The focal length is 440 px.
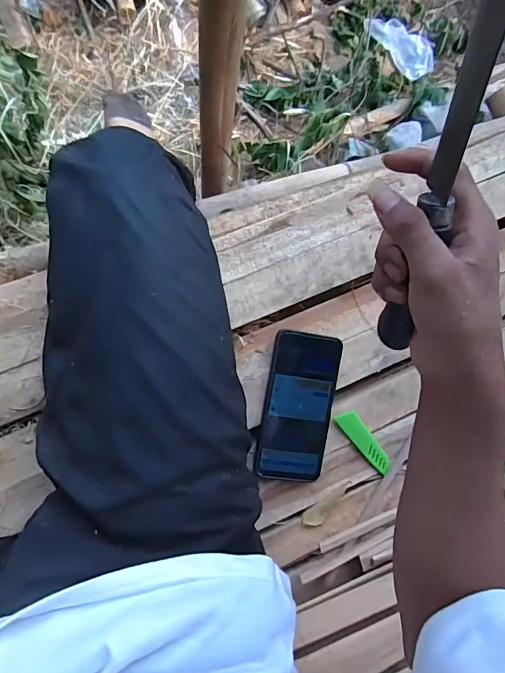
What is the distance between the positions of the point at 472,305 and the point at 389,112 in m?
1.40

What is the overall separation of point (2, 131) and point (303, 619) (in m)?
0.93

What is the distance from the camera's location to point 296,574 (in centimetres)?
50.6

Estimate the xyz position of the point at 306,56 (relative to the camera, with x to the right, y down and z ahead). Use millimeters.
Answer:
(172, -883, 1375)

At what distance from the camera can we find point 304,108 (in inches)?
50.49

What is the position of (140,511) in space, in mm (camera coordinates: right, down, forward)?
(-89, 138, 344)

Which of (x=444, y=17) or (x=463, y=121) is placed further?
(x=444, y=17)

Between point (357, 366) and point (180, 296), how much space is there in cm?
24.5

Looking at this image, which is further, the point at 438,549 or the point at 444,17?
the point at 444,17

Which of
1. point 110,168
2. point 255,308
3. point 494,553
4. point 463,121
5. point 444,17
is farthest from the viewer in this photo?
point 444,17

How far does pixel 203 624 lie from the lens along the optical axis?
31.0 centimetres

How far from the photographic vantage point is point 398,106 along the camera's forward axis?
1.41 m

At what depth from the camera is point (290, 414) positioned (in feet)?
1.64

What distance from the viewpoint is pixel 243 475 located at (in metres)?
0.40

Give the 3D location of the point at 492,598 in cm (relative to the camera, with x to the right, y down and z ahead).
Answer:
(15.4, 16.8, 27.9)

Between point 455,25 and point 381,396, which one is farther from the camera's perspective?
point 455,25

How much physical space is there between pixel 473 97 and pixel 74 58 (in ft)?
4.38

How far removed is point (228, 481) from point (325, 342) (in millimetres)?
201

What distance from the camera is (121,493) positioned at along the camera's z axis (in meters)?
0.35

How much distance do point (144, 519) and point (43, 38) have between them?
54.41 inches

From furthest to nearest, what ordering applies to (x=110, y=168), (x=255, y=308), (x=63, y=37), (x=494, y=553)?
1. (x=63, y=37)
2. (x=255, y=308)
3. (x=110, y=168)
4. (x=494, y=553)

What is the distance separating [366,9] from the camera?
1.34 meters

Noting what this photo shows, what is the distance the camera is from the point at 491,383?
0.825 feet
